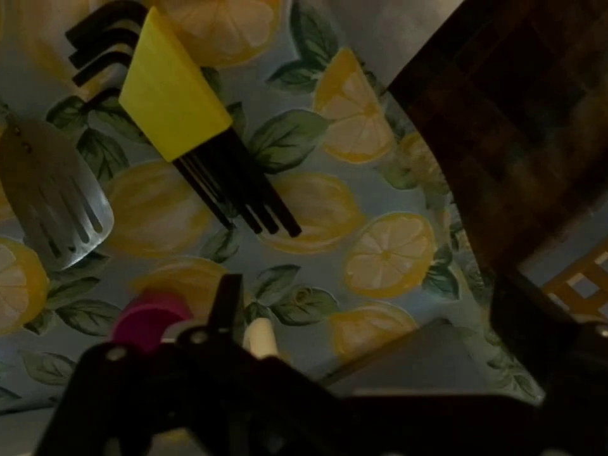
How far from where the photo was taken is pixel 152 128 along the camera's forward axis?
0.912 ft

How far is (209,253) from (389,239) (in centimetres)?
13.7

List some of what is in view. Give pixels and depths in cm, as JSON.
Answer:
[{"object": "yellow-and-black hex keys", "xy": [176, 88], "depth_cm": 26.1}]

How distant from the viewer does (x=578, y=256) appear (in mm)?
793

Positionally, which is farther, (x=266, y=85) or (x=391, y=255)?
(x=391, y=255)

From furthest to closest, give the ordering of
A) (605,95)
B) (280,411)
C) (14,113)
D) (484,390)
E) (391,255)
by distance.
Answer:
(605,95)
(484,390)
(391,255)
(14,113)
(280,411)

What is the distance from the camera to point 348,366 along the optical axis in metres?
0.418

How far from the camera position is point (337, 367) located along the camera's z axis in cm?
41.5

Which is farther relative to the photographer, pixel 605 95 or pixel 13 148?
pixel 605 95

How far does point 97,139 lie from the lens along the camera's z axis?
0.287 metres

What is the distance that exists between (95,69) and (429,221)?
25.4cm

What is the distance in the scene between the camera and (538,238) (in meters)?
0.762

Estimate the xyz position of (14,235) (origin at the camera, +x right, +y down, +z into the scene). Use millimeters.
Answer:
(-195, 5, 306)

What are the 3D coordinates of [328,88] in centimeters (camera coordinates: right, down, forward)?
(1.5, -8.9, 29.9)

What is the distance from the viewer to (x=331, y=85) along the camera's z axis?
0.298 meters

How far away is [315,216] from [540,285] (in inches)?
24.36

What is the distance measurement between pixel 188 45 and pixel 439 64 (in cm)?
41.7

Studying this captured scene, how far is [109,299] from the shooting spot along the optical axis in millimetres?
343
